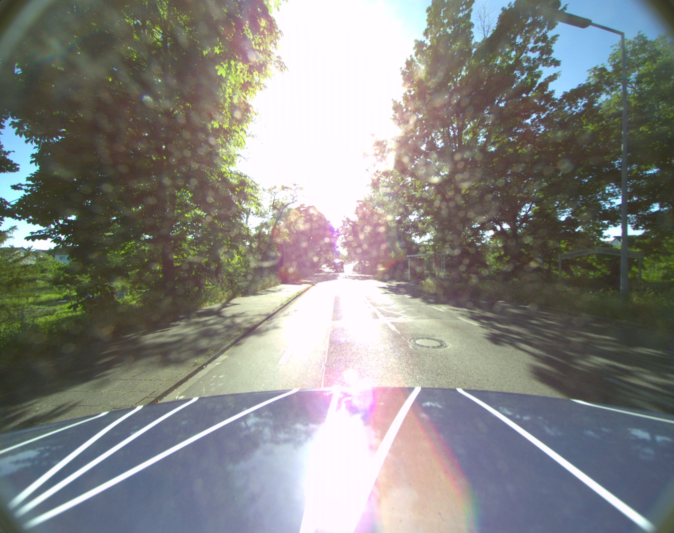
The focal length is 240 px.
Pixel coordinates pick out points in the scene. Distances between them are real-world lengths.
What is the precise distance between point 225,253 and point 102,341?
7.60 meters

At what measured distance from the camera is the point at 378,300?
37.0ft

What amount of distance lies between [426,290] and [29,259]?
58.3 ft

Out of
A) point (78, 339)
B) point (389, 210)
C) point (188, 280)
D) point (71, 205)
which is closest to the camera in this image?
point (78, 339)

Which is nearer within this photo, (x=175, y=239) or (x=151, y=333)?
(x=151, y=333)

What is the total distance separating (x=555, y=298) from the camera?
8.50 meters

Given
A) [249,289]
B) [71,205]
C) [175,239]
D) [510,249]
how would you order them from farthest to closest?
[510,249], [249,289], [175,239], [71,205]

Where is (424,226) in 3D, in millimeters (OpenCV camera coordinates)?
(10679, -5288, 29375)

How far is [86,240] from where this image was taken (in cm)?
762

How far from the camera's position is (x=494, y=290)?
11352 millimetres

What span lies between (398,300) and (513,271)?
1539 centimetres

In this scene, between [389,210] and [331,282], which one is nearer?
[389,210]

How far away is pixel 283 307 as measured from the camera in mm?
9673

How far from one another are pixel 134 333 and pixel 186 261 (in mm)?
6651

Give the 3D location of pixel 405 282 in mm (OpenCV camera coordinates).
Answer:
(6221, 1244, 21842)

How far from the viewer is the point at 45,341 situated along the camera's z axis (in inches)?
180

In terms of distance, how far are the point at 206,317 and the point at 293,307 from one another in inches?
133

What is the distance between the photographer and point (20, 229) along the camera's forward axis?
4631mm

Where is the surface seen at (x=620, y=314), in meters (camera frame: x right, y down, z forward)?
(7.18, 1.14, 6.02)

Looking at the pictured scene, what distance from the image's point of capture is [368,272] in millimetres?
48264

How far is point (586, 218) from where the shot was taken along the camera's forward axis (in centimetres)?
1246

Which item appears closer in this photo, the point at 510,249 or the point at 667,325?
the point at 667,325

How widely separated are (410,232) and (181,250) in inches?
853
